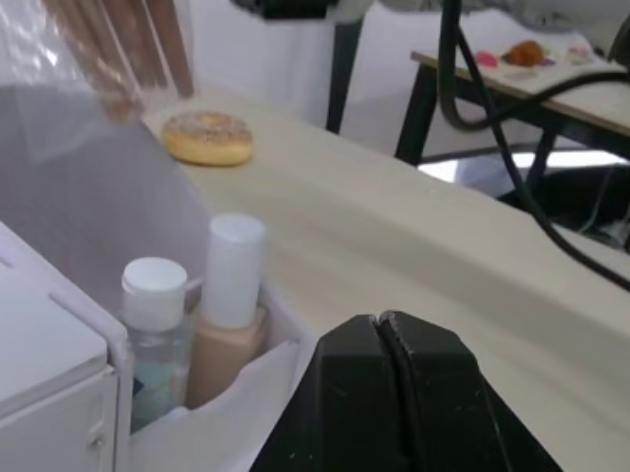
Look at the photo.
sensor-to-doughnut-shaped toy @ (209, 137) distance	62.4 cm
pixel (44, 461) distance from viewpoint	18.1 cm
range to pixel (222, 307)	28.2 cm
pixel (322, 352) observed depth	7.6 cm
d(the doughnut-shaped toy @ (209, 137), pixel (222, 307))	36.7 cm
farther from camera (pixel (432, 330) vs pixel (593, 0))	Pixel (593, 0)
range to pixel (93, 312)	20.0 cm
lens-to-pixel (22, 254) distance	21.5 cm
